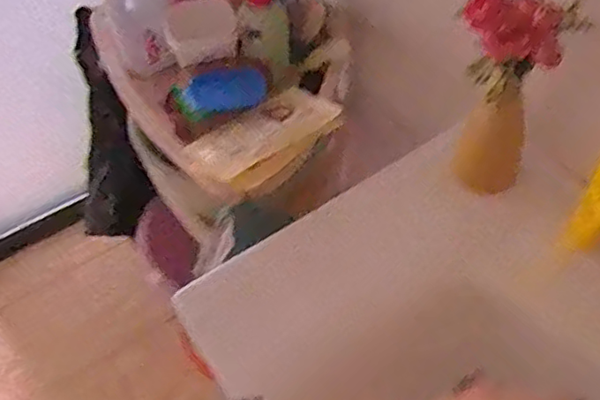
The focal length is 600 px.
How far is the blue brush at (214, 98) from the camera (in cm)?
74.7
